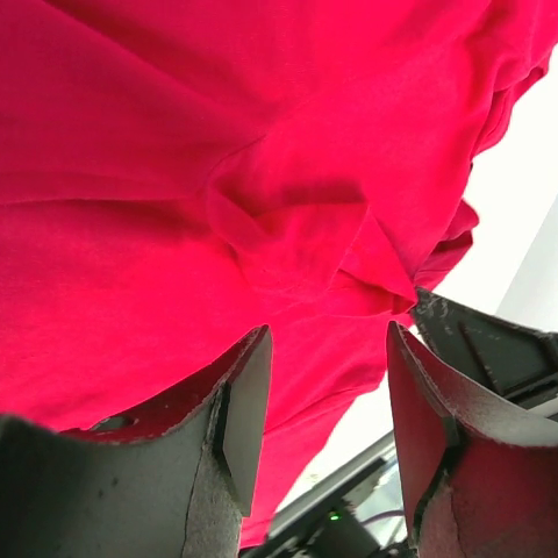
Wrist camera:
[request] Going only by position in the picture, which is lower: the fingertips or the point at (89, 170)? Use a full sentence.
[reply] In the picture, the fingertips appear lower than the point at (89, 170).
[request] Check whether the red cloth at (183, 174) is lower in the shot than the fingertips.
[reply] No.
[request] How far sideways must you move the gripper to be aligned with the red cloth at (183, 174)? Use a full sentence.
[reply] Measured left/right from the fingertips, the red cloth sits 45 mm to the left.
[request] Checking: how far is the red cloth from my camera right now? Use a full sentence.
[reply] In this image, the depth of the red cloth is roughly 144 mm.
